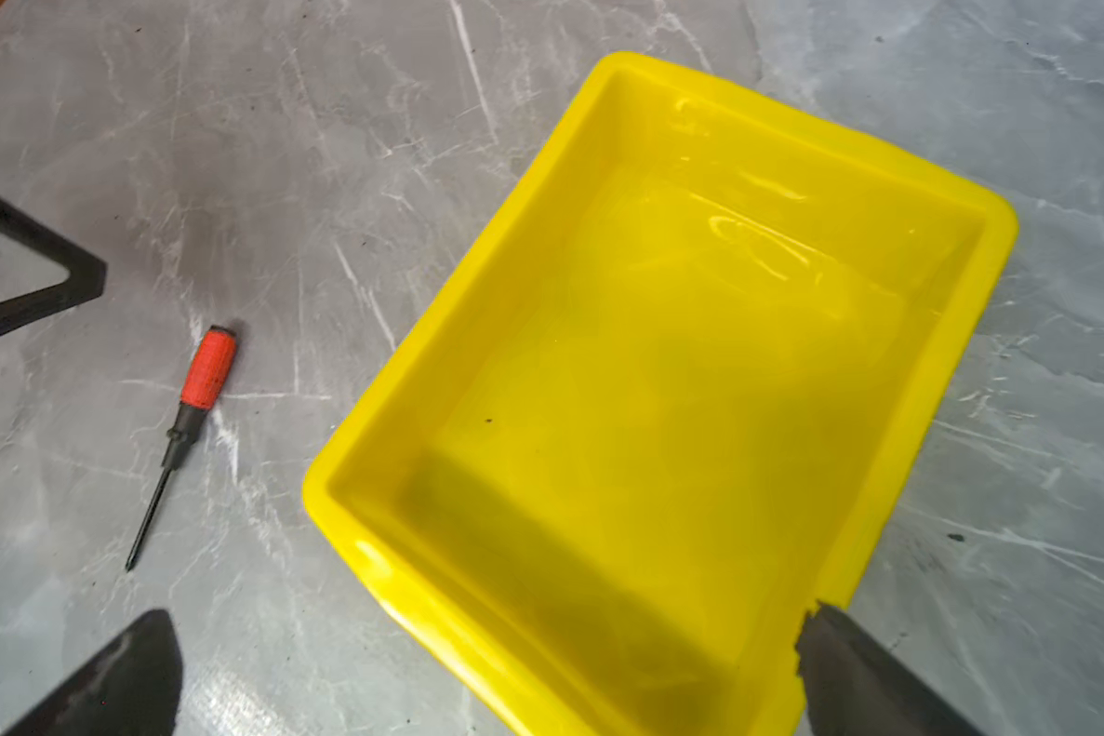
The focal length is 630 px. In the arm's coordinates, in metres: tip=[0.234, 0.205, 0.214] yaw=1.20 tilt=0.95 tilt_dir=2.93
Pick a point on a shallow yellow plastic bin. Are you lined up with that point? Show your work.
Shallow yellow plastic bin: at (612, 473)
Spot straight below the gripper: (580, 627)
Offset right in the picture ≈ 0.020 m
Offset up in the picture ≈ 0.059 m
Picture right, in the arm's axes = (cos(yaw), sin(yaw)) = (cos(1.20), sin(1.20)) = (0.362, 0.932)
Picture up, in the arm's axes = (-sin(yaw), cos(yaw)) = (-0.932, 0.362)
Move = offset right * picture right + offset up * picture up = 0.020 * (0.362, 0.932) + 0.059 * (-0.932, 0.362) = (-0.048, 0.040) m
New position = tip + move = (0.234, 0.205) + (-0.048, 0.040) = (0.186, 0.245) m
Length of the move = sqrt((-0.048)^2 + 0.040^2) = 0.062 m
Lined up (within 0.02 m)? 0.062 >= 0.02, so no
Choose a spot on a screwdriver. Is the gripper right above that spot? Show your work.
Screwdriver: at (208, 368)
Spot straight below the gripper: (580, 627)
Offset right in the picture ≈ -0.194 m
Offset up in the picture ≈ 0.119 m
Picture right, in the arm's axes = (cos(yaw), sin(yaw)) = (cos(1.20), sin(1.20)) = (0.362, 0.932)
Picture up, in the arm's axes = (-sin(yaw), cos(yaw)) = (-0.932, 0.362)
Move = offset right * picture right + offset up * picture up = -0.194 * (0.362, 0.932) + 0.119 * (-0.932, 0.362) = (-0.181, -0.138) m
New position = tip + move = (0.234, 0.205) + (-0.181, -0.138) = (0.053, 0.067) m
Length of the move = sqrt((-0.181)^2 + (-0.138)^2) = 0.228 m
Lined up (within 0.02 m)? 0.228 >= 0.02, so no
